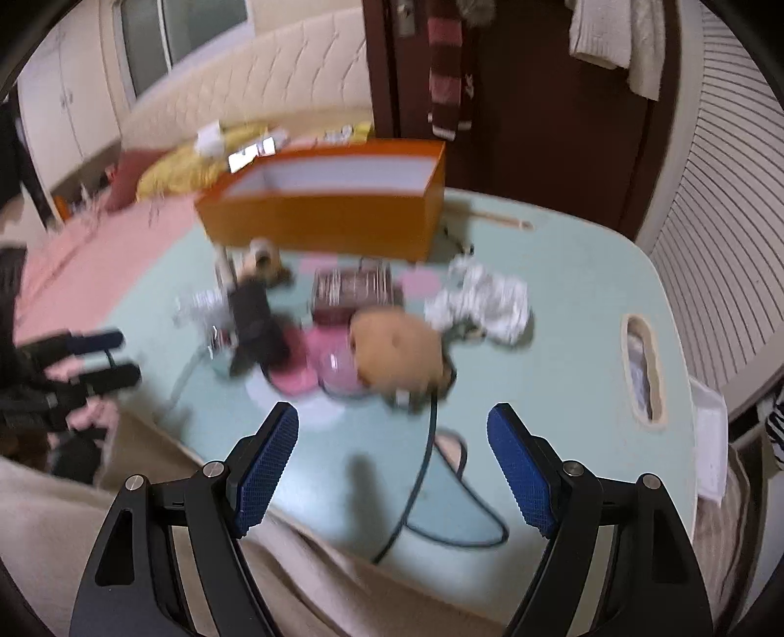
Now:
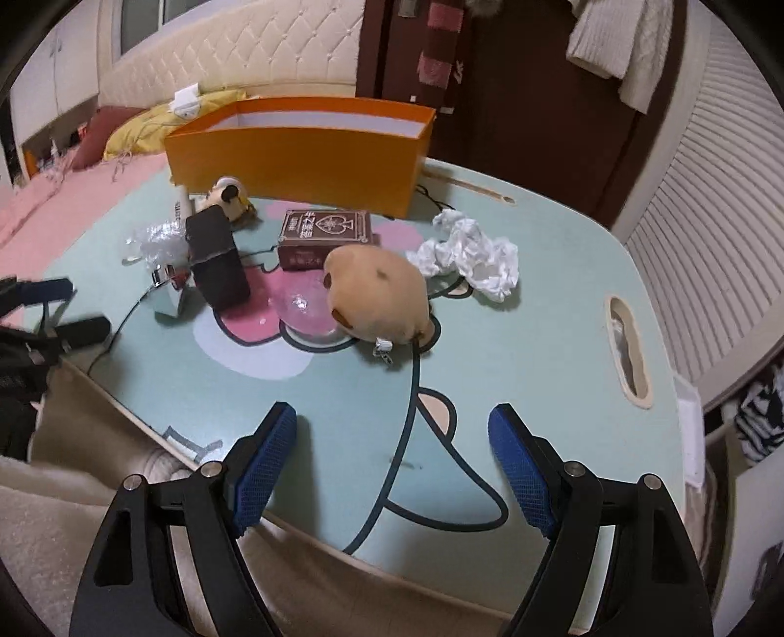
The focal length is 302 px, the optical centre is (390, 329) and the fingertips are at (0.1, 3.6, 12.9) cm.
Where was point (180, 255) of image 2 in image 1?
[226, 320]
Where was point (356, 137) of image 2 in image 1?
[369, 199]
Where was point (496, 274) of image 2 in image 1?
[507, 317]
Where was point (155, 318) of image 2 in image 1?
[214, 378]
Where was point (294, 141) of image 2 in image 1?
[316, 205]
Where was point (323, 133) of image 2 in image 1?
[339, 197]
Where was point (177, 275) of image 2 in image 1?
[223, 335]
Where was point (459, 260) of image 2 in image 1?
[471, 309]
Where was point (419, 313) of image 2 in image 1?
[433, 366]
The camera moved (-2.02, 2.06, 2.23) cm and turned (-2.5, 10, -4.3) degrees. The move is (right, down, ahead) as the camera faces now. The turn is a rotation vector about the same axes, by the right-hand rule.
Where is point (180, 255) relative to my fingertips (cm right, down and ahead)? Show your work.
In image 1: (226, 320)
Lens distortion: too large to triangulate
Estimated depth ≈ 14.8 cm
Right of the camera ≈ -12.8 cm
Down from the camera ≈ -4.5 cm
From the fingertips = (right, down, depth) − fingertips = (-12.8, -4.5, 14.8) − (0.1, 3.6, 12.9) = (-12.9, -8.1, 1.9) cm
Would the fingertips close on that exact spot? no
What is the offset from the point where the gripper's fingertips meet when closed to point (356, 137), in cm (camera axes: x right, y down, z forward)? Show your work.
In image 1: (369, 199)
Lens distortion: too large to triangulate
Estimated depth ≈ 16.6 cm
Right of the camera ≈ -2.2 cm
Down from the camera ≈ -12.4 cm
From the fingertips = (right, down, depth) − fingertips = (-2.2, -12.4, 16.6) − (0.1, 3.6, 12.9) = (-2.3, -16.0, 3.7) cm
Would the fingertips close on that exact spot? no
